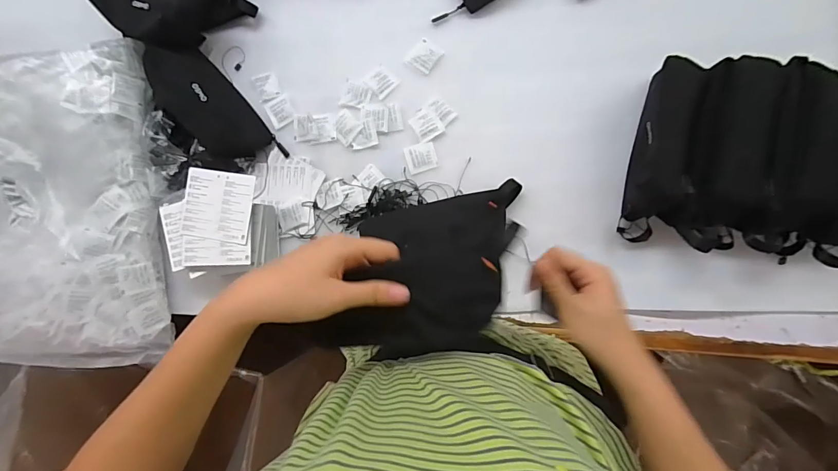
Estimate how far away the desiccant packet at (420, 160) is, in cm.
56.5
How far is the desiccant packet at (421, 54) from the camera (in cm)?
57.6
